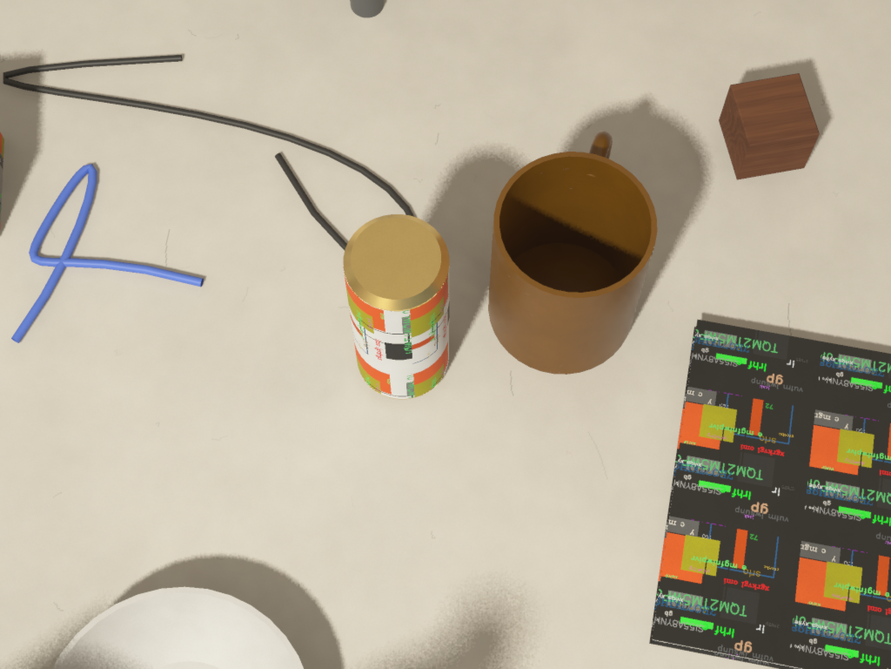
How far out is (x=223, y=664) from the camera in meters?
0.79

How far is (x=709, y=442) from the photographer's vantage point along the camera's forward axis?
0.83m

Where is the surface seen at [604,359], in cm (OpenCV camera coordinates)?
(9.1, 1.4, 85.5)

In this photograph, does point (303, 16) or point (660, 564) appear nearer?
point (660, 564)

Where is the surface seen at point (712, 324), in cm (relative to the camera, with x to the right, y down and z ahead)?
(15.3, -0.6, 85.6)

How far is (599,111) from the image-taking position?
0.93 m

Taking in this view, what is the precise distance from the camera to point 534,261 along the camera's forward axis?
880 millimetres

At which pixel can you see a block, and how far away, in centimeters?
[768,126], 87.2 centimeters

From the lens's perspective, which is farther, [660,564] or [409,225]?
[660,564]

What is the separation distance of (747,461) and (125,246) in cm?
38.4

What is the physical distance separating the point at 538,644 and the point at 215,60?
1.362ft

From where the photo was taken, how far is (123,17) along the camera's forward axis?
0.95 metres

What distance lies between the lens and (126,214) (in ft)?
2.94

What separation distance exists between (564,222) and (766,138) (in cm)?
12.8

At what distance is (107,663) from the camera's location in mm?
778

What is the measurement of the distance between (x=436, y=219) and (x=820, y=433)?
256mm

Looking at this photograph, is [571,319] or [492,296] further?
[492,296]

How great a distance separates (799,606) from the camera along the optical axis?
793mm
